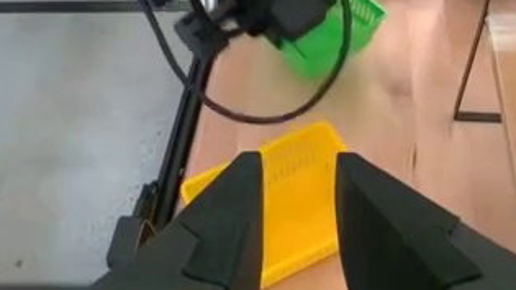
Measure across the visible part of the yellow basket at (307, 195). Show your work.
Physical size ≈ 12.9 cm
Opposite edges: (302, 130), (303, 268)
Size in pixels = √((303 − 302)² + (268 − 130)²) = 138 px
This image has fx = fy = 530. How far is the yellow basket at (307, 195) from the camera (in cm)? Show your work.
Distance = focal length × physical size / size in pixels = 530 × 12.9 / 138 = 49.5 cm
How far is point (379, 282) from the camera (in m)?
0.082
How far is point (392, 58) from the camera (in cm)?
64.1
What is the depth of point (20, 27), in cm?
218.9
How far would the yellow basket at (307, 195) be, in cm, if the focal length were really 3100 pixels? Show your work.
Distance = focal length × physical size / size in pixels = 3100 × 12.9 / 138 = 289.8 cm
